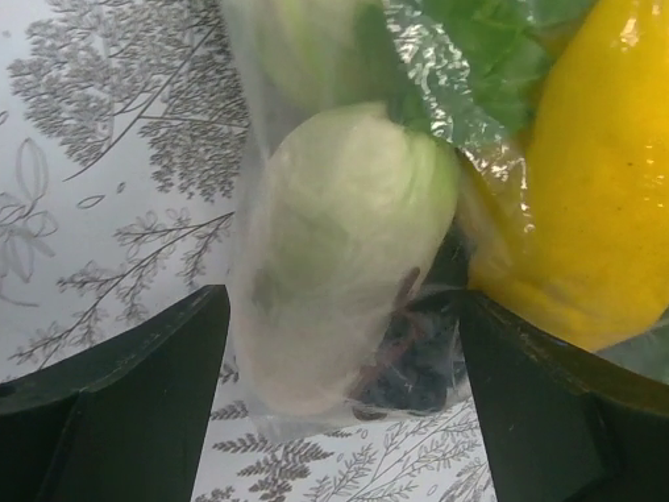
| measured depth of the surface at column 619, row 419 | 63 millimetres |
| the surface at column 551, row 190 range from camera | 109 millimetres |
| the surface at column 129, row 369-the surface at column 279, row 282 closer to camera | the surface at column 129, row 369 |
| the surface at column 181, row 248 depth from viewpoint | 202 millimetres |
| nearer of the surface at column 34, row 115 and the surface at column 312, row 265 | the surface at column 312, row 265 |
